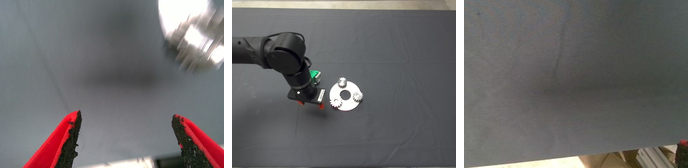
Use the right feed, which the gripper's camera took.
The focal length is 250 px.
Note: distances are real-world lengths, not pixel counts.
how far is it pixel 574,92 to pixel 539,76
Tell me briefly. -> distance from pixel 574,92 to pixel 539,76 is roughly 3.2 centimetres
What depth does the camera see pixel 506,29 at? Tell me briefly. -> Along the camera's viewing axis, pixel 506,29 is 16.3 centimetres out.
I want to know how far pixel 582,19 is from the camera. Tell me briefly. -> The image puts pixel 582,19 at a depth of 17.4 centimetres.
